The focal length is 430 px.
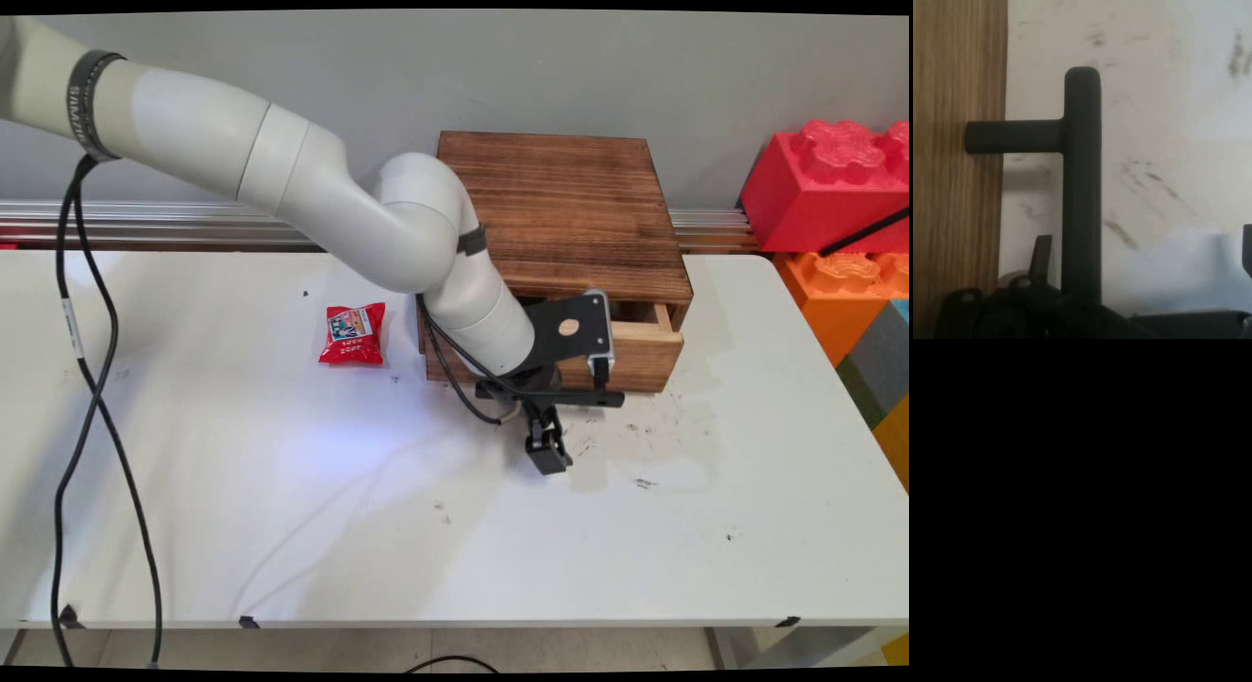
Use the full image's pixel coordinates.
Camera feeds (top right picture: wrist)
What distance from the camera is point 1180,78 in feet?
0.78

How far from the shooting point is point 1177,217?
0.23 meters

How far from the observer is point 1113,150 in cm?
23.7

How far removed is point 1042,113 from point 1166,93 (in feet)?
0.23

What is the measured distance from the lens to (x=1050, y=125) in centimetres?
16.0

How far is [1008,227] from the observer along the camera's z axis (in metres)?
0.24

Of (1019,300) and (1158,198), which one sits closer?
(1019,300)

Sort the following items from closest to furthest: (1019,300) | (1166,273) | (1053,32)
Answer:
(1019,300) < (1166,273) < (1053,32)

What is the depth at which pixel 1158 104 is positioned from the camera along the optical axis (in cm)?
23.8

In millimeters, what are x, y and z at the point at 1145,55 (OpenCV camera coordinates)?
(36, -64, 243)

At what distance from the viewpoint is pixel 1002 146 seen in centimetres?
16.4

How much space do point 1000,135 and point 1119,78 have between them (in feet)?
0.34

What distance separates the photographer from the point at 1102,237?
0.752 feet

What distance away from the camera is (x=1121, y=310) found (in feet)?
0.73

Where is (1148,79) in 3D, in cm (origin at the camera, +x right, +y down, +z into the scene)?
(3.7, -5.1, 24.1)

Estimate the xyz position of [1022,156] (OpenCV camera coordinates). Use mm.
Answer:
(-35, -7, 243)

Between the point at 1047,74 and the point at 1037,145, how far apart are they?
0.329 feet

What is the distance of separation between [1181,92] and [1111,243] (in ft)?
0.30

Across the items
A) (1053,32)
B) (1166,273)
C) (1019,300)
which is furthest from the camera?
(1053,32)

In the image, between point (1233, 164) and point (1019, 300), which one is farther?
point (1233, 164)

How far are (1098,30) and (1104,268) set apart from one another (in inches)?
5.34
